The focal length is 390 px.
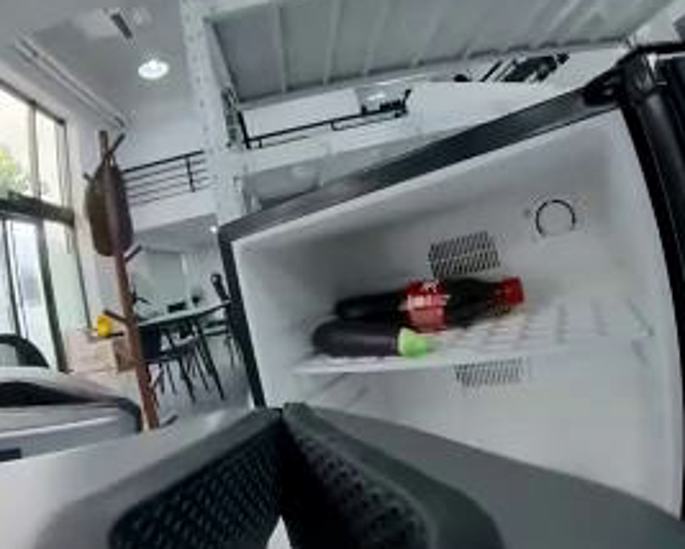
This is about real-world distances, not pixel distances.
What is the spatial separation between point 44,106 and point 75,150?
0.849m

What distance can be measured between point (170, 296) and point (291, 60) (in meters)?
5.641

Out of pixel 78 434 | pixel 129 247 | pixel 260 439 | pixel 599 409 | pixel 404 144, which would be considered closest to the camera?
pixel 260 439

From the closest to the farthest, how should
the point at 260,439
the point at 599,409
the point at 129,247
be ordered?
the point at 260,439 < the point at 599,409 < the point at 129,247

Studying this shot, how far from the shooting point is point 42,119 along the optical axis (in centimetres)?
449.0

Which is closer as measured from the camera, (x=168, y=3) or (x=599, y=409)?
(x=599, y=409)

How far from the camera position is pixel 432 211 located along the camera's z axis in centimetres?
48.7

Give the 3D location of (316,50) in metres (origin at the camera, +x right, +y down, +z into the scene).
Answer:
(-0.066, -0.704, 1.091)

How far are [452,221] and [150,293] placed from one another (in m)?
6.126

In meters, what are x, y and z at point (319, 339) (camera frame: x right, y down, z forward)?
(-0.027, 0.078, 0.463)

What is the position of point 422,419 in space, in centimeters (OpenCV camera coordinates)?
(11.6, 20.8, 55.6)

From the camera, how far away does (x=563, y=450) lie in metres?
0.459

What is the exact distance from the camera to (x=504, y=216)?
0.458 metres

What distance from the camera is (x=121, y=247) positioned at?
97.3cm

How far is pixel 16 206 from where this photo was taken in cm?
385.8

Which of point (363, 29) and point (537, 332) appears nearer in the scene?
point (537, 332)

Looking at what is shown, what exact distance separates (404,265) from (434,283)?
0.281 ft

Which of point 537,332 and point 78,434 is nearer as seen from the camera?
point 78,434

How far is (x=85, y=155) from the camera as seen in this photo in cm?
513.3

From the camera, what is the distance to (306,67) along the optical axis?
3.916 ft

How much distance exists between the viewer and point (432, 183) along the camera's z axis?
0.978 ft

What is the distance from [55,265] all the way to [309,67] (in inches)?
203.61

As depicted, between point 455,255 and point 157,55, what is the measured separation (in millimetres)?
5830
